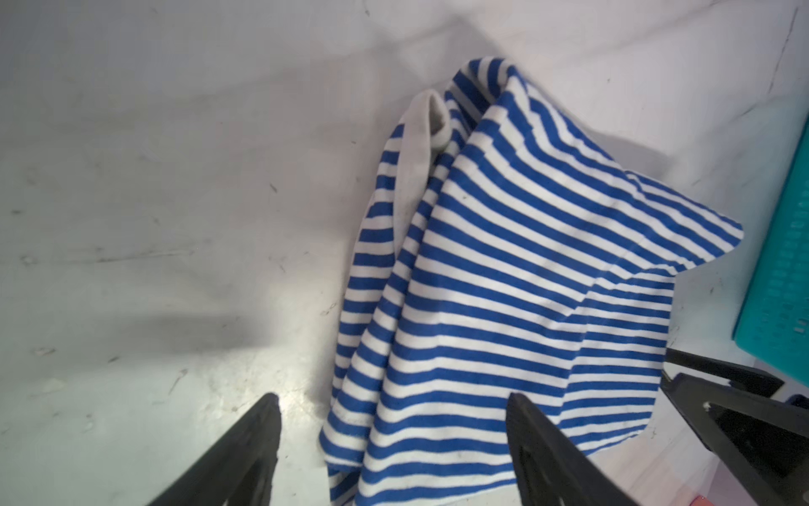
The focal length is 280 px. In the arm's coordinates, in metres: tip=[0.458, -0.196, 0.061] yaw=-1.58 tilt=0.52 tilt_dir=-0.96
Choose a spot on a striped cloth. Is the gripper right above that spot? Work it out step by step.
Striped cloth: pixel (521, 294)
Where the gripper would land: (369, 372)
Gap right in the image ≈ 0.075 m
Gap up in the image ≈ 0.023 m
Image right, in the arm's axes = (cos(yaw), sin(yaw)) = (cos(-1.58), sin(-1.58)) = (-0.009, -1.000)
Image up, in the arm's axes = (-sin(yaw), cos(yaw)) = (1.000, -0.009)
Move = gap right × image right + gap up × image up = 0.075 × (-0.009, -1.000) + 0.023 × (1.000, -0.009) = (0.022, -0.075) m
New position = tip + move = (0.458, -0.196) + (0.022, -0.075) = (0.480, -0.271) m
Distance to move = √(0.022² + (-0.075)²) = 0.078 m
Lined up (within 0.02 m)? 0.078 ≥ 0.02, so no
